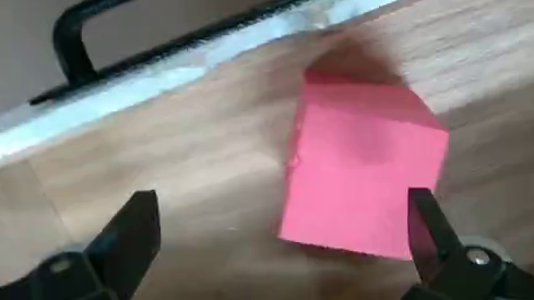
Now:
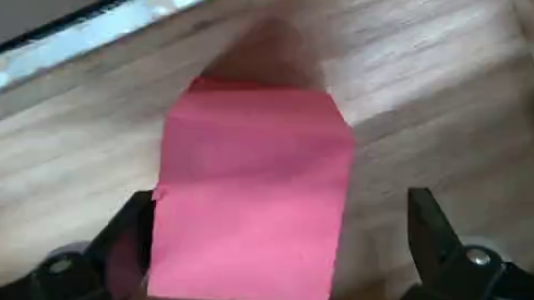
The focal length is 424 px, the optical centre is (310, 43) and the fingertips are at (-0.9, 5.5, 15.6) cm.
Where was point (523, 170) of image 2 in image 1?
out of view
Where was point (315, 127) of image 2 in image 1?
[411, 119]
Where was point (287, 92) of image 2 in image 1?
[384, 88]
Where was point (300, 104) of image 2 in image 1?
[396, 98]
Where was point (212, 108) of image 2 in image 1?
[332, 100]
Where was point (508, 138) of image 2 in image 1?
out of view
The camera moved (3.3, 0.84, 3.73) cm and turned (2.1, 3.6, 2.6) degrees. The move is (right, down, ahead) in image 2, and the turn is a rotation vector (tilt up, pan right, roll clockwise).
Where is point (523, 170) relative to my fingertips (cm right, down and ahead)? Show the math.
Match in image 1: out of view, so can't triangulate
Depth ≈ 21.3 cm
Right of the camera ≈ 10.8 cm
Down from the camera ≈ 6.5 cm
Offset = (right, down, depth) - fingertips = (10.8, 6.5, 21.3) - (-0.9, 5.5, 15.6) = (11.7, 1.0, 5.7) cm
If I closed now, would that point be between the fingertips? no
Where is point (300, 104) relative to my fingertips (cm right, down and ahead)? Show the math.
Match in image 1: (396, 98)
Lens distortion: small
Corrected for the turn = (396, 98) rotated by (-2.1, -3.6, -2.6) degrees = (372, 110)
Parallax in x = 372 - 300 = 72 px
Pixels from centre = 372 - 310 = 62 px
Depth = (focal length * move right - pixels from centre * move ahead) / parallax = (424 * 3.3 - 62 * 3.73) / 72 = (1399.2 - 231.26) / 72 = 1167.94 / 72 = 16.2 cm
Right of the camera = (x - centre x) * depth / focal length = (300 - 310) * 16.2 / 424 = -0.4 cm
Down from the camera = (y - centre y) * depth / focal length = (104 - 43) * 16.2 / 424 = 2.3 cm
Offset = (right, down, depth) - fingertips = (-0.4, 2.3, 16.2) - (-0.9, 5.5, 15.6) = (0.5, -3.2, 0.6) cm
If I closed now, would that point be between the fingertips? no
